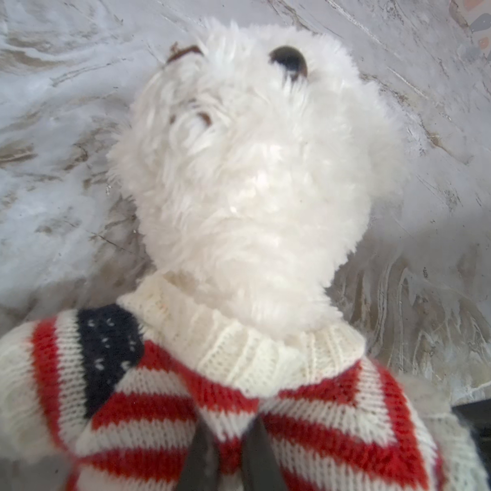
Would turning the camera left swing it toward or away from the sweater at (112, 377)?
toward

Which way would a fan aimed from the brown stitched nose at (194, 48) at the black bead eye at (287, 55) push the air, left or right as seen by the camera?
right

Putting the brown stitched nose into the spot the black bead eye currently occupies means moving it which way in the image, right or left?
right

